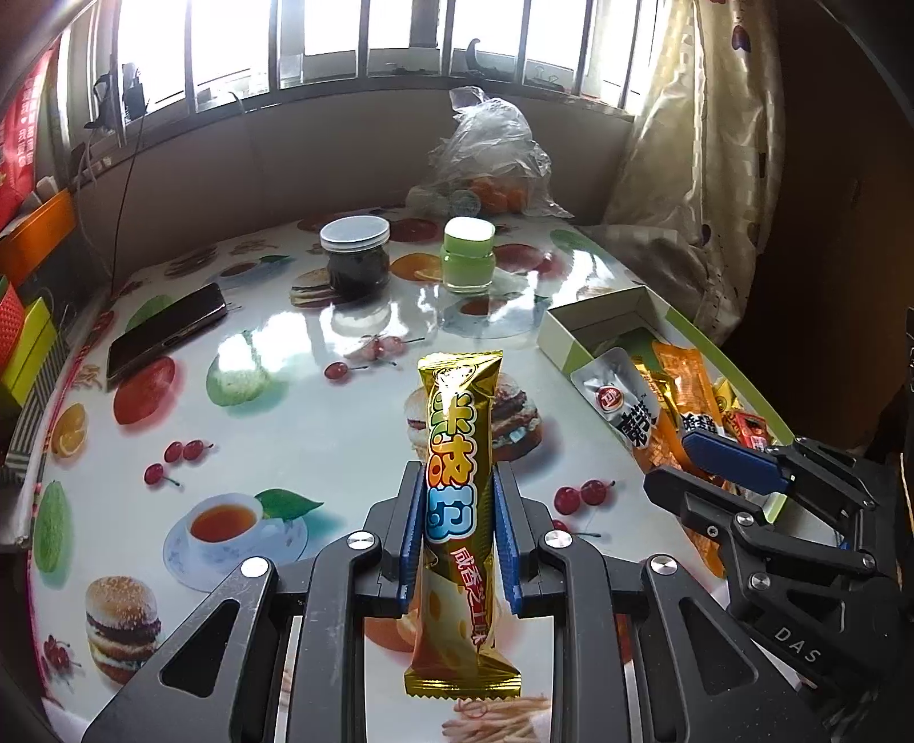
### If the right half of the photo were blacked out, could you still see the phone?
Yes

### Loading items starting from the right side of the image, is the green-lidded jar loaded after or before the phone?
Before

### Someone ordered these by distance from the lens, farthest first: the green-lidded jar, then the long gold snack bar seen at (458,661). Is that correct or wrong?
Correct

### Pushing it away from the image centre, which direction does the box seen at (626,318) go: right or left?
Right

